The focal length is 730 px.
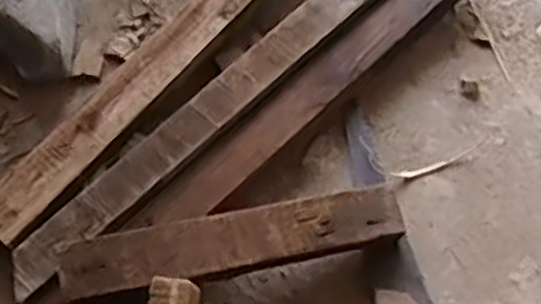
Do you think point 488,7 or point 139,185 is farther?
point 488,7

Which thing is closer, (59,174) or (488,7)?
(59,174)

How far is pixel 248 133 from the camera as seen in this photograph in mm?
847

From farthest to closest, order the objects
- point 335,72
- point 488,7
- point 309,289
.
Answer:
point 488,7 > point 335,72 > point 309,289

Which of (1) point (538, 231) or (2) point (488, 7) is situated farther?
(2) point (488, 7)

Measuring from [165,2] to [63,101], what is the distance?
195 mm

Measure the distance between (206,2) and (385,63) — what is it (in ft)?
0.783

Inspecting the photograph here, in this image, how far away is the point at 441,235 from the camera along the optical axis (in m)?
0.823

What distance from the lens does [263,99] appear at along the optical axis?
862 millimetres

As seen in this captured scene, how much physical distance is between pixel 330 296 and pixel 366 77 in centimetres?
28.7

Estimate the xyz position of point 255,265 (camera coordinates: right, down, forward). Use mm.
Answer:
(-16, 120, 754)

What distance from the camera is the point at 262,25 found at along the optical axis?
966mm

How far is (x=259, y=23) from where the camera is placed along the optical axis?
962 millimetres

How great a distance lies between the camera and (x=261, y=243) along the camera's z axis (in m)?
0.756

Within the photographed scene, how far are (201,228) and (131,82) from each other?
0.752ft

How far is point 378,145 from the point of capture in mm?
872

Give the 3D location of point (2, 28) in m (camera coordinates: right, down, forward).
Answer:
(-0.343, -0.158, 0.931)

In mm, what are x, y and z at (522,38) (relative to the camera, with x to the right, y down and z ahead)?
(331, -148, 980)

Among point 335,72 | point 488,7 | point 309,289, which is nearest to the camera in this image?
point 309,289

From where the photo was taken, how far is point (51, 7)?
2.993 ft

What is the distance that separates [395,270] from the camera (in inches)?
31.51

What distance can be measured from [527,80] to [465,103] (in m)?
0.093

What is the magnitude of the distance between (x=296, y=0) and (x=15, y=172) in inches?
17.17
